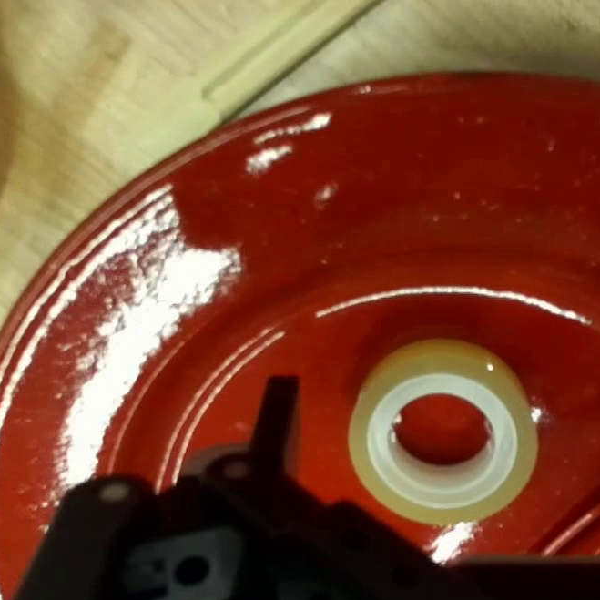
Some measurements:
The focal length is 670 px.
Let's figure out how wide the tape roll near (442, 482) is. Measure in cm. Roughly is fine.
About 5 centimetres

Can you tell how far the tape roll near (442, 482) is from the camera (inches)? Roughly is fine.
About 7 inches

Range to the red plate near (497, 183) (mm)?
About 139 millimetres

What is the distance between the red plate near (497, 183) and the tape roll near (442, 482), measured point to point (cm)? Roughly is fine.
About 8 centimetres

